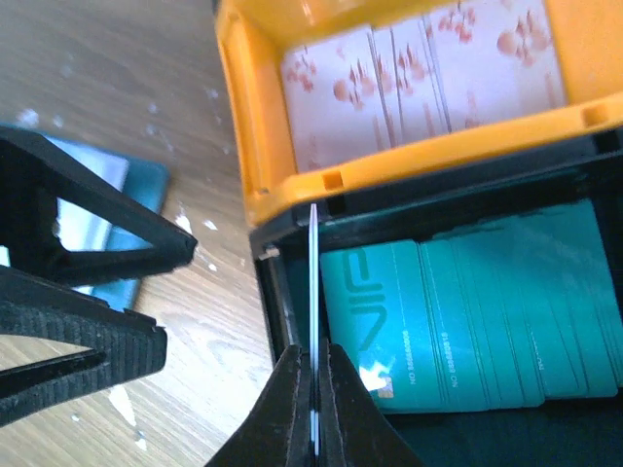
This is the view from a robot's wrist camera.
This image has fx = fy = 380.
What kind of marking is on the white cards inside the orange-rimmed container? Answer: Reddish blossom-like pattern
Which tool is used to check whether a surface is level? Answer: A spirit level
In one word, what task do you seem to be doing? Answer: Sorting
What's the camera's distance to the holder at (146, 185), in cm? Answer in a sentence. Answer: The holder at (146, 185) sits 24 cm from the camera.
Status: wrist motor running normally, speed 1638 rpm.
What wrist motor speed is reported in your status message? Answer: 1638 rpm
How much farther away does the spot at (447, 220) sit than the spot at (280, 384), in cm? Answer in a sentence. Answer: Compared with the spot at (280, 384), the spot at (447, 220) is farther from the lens by 12 cm.
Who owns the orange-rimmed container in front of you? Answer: I can't tell who owns it from the photo.
